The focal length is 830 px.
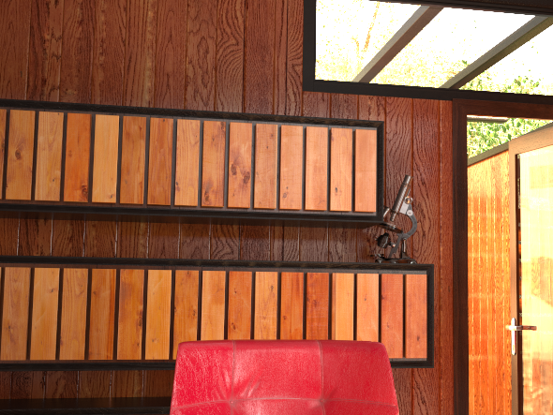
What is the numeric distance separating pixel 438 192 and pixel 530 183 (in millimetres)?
875

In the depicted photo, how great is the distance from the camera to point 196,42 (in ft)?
11.1

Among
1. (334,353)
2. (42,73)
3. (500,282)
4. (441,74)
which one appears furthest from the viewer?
(500,282)

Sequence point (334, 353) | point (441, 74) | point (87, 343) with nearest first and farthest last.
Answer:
point (334, 353) < point (87, 343) < point (441, 74)

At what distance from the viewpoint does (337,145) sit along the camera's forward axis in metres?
3.09

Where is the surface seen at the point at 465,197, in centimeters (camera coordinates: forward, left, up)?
(347, -80, 4)

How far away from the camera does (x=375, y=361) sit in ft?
7.09

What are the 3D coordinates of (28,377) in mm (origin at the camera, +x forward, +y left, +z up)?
(3158, 914, -632)

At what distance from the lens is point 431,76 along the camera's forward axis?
11.6 ft

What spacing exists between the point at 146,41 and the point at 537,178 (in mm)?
2003

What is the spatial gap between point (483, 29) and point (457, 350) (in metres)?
1.40

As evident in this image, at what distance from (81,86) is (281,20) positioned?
0.85 metres

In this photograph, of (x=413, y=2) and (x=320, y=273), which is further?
(x=413, y=2)

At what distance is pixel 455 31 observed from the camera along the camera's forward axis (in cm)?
358

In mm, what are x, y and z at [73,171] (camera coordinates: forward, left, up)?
(2946, 700, 123)

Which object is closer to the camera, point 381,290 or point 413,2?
point 381,290

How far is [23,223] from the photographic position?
3.21 meters

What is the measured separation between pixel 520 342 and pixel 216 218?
1.90m

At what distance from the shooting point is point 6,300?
2.87 m

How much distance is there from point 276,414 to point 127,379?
1.14 m

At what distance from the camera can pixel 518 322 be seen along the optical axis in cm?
413

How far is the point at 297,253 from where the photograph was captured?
335 cm

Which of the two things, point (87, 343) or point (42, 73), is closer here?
point (87, 343)
